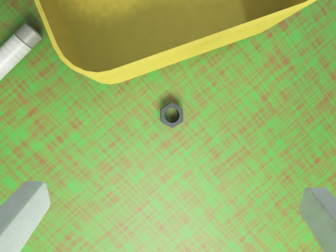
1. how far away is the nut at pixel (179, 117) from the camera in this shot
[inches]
7
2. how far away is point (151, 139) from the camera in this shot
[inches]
7
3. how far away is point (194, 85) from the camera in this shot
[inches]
7
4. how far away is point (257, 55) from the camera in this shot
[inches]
7
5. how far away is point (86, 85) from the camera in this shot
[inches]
7
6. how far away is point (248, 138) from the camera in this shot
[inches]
8
